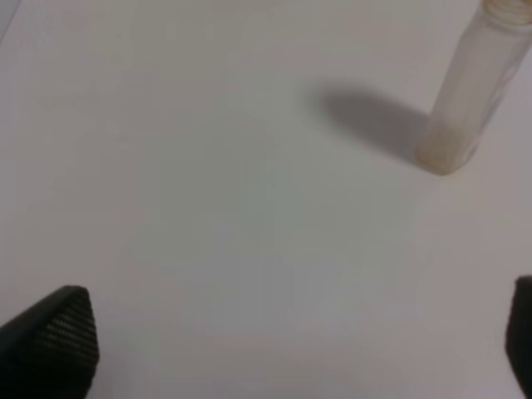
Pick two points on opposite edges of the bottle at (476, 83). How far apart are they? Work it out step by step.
Actual size ≈ 4.1 cm
Edge pixels: (448, 68), (502, 97)
Apparent size = √((502 − 448)² + (97 − 68)²) = 61 px
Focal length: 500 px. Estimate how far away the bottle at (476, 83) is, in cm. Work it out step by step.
Depth = focal length × actual size ÷ apparent size = 500 × 4.1 ÷ 61 = 33.6 cm
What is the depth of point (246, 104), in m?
0.44
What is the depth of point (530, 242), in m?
0.35
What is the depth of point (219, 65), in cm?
47.9
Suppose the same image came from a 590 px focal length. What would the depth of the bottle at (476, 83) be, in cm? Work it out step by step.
Depth = focal length × actual size ÷ apparent size = 590 × 4.1 ÷ 61 = 39.7 cm
